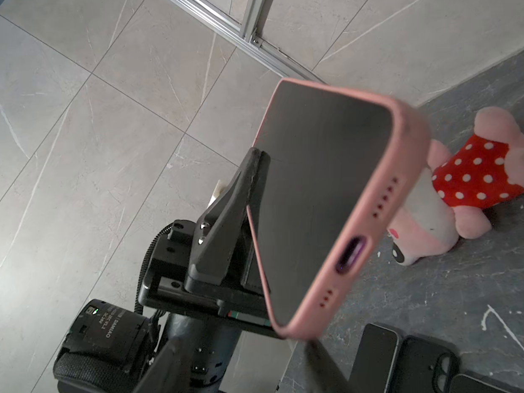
(1) Suppose a leash fixed at the camera lets a toy go as far as the pink-cased phone @ (401,164) at most. Could the toy get to the pink plush toy @ (499,165)?
Solution: no
(2) With x increasing toward the image's left edge, which of the pink plush toy @ (499,165) or the pink-cased phone @ (401,164) has the larger x?
Solution: the pink-cased phone
(3) If they were exactly equal in size, which would fill more of the frame: the pink plush toy @ (499,165) or the pink-cased phone @ (401,164)?
Solution: the pink-cased phone
(4) To push the phone case @ (426,361) aside, should the gripper travel along the left or right part of the frame?
Solution: right
(5) Shifting my gaze from the pink plush toy @ (499,165) to the pink-cased phone @ (401,164) in this shot, do my eyes move left or right?
Solution: left
